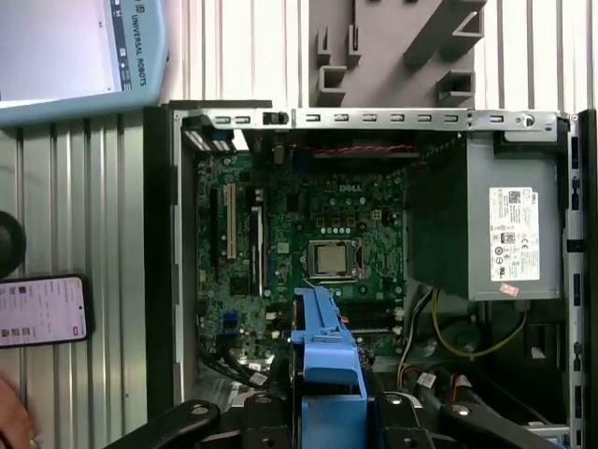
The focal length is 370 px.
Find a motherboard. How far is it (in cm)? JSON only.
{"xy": [283, 228], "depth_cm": 43.9}
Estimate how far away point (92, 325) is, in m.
0.443
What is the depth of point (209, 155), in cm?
43.5
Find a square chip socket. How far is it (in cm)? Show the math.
Pixel: (333, 259)
Opposite edges: (307, 259), (363, 259)
Span in pixels = 363 − 307 = 56 px
True span ≈ 6.6 cm
Distance = focal length × true span / span in pixels = 370 × 6.6 / 56 = 43.6 cm
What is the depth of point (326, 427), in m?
0.120
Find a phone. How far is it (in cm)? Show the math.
Pixel: (44, 311)
Opposite edges: (42, 277), (46, 344)
Span in pixels = √((46 − 42)² + (344 − 277)²) = 67 px
True span ≈ 7.8 cm
Distance = focal length × true span / span in pixels = 370 × 7.8 / 67 = 43.1 cm
